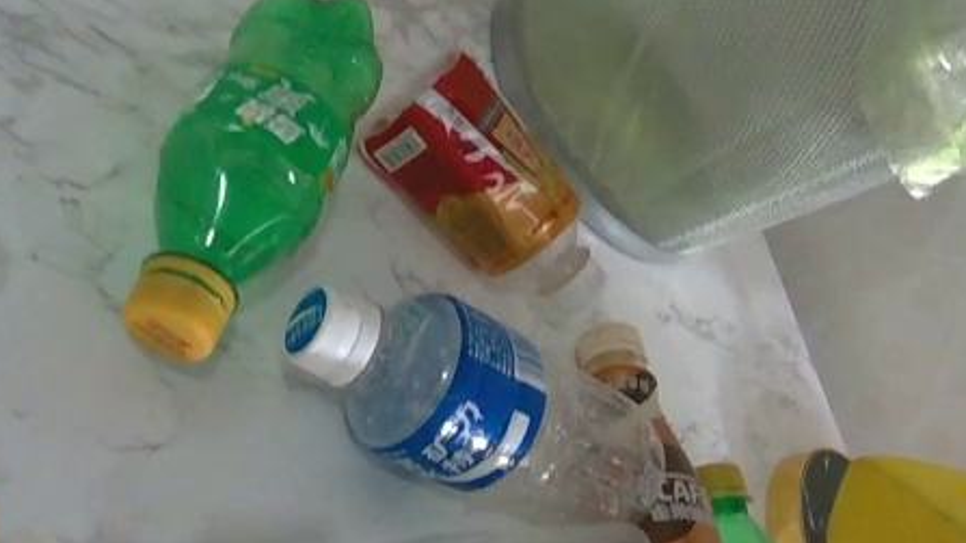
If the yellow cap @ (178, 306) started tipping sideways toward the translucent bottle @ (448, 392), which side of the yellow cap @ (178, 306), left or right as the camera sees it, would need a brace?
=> right
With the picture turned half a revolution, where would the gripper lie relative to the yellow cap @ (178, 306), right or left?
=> left
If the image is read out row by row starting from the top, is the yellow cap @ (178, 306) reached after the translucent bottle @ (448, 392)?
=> no
